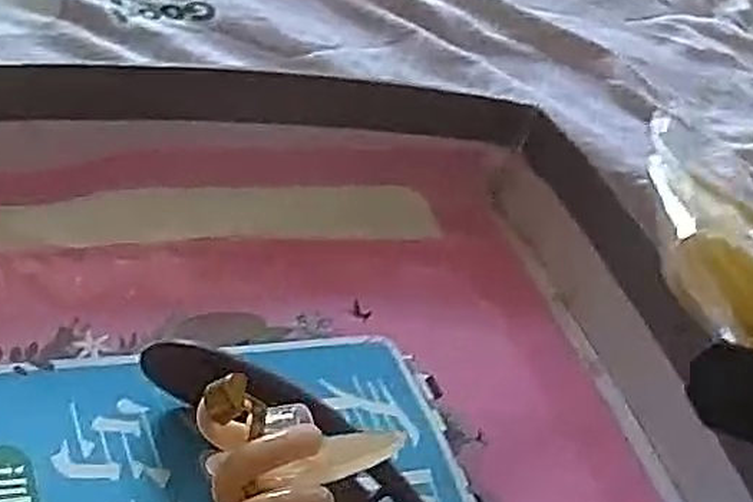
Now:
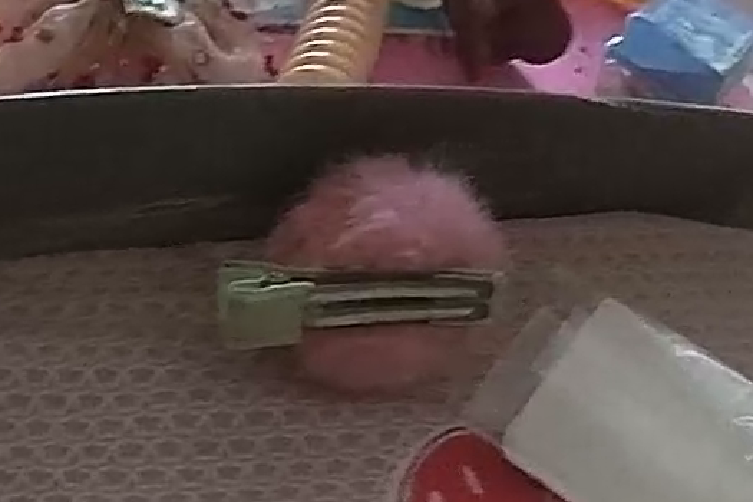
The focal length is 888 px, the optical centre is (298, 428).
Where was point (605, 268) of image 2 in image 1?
out of view
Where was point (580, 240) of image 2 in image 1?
out of view
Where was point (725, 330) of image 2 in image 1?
out of view
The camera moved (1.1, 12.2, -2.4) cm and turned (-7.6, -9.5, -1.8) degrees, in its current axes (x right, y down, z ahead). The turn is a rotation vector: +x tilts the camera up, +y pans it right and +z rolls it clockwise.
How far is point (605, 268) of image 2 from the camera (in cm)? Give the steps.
Match in image 1: out of view, so can't triangulate
Depth by eye ≈ 17.2 cm
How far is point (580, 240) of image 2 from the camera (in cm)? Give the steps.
Match in image 1: out of view, so can't triangulate
Depth by eye ≈ 17.4 cm
